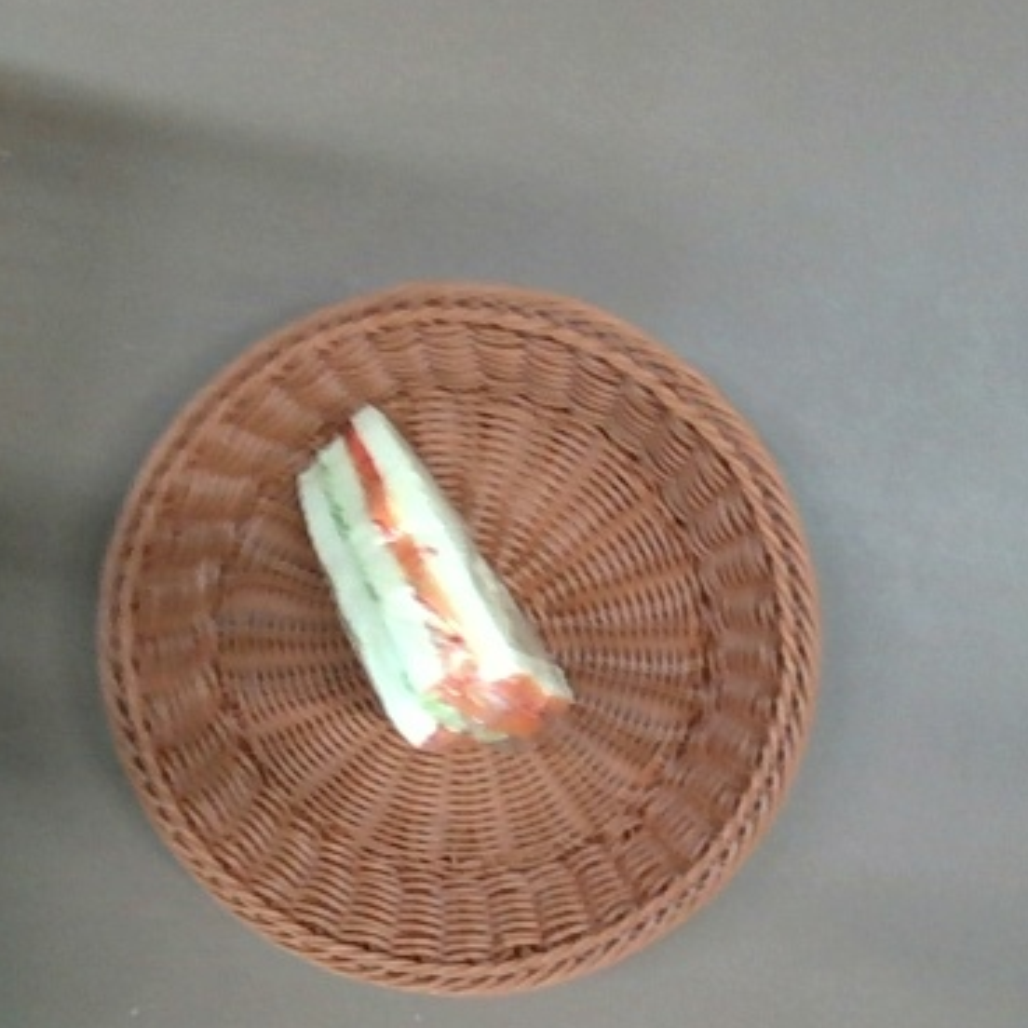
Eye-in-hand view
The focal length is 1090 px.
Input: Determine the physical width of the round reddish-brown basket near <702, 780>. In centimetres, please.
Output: Probably around 29.4 cm.
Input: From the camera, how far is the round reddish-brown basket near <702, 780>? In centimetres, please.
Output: Its depth is about 47.5 cm.
